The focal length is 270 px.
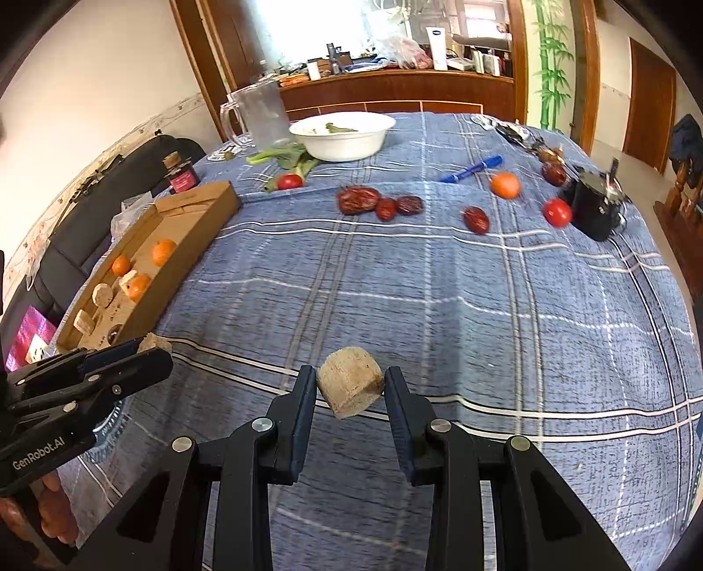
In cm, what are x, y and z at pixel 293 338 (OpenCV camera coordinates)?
(-3.8, 2.6, 18.8)

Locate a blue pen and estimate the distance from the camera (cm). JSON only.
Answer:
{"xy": [472, 169], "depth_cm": 27.9}

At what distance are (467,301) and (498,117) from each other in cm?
84.0

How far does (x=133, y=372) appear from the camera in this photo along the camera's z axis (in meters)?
0.10

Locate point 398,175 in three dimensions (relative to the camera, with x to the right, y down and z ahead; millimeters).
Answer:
(62, -157, 300)

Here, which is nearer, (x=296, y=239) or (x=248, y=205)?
(x=296, y=239)

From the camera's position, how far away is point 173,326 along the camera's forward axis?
219mm

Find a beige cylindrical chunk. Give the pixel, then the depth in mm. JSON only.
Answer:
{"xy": [351, 390], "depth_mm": 104}

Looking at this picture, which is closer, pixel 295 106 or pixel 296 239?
pixel 296 239

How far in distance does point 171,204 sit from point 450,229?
0.42m

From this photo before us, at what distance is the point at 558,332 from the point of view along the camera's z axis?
145mm

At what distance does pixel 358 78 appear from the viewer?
2.216 ft

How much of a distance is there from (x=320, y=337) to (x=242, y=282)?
100mm

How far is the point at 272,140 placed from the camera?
40.7 cm

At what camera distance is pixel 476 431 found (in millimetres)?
125

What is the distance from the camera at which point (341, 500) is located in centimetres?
11.7

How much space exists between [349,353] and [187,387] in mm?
147

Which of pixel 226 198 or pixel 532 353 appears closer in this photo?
pixel 532 353

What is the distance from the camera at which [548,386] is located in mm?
127
